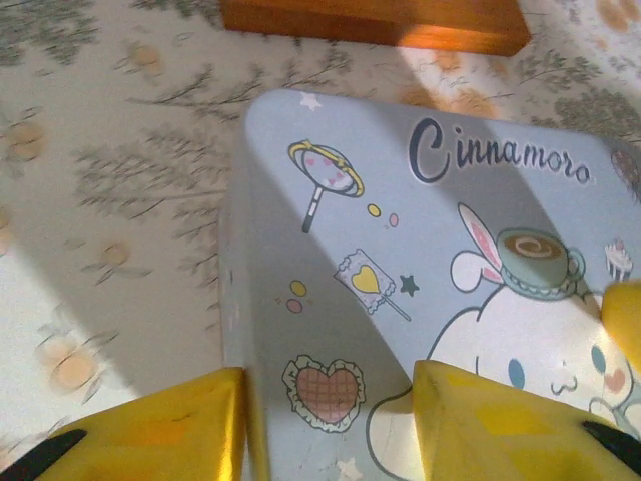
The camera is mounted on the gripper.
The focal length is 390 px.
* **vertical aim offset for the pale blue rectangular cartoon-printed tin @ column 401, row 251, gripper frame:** 2.3 cm up
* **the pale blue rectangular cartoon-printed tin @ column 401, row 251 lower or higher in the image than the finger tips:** higher
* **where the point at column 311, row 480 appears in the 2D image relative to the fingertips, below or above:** below
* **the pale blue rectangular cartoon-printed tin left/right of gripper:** right
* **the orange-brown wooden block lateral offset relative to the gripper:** 2.4 cm right
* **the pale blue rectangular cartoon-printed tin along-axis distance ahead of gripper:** 2.5 cm
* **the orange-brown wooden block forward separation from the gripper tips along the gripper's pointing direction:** 17.8 cm
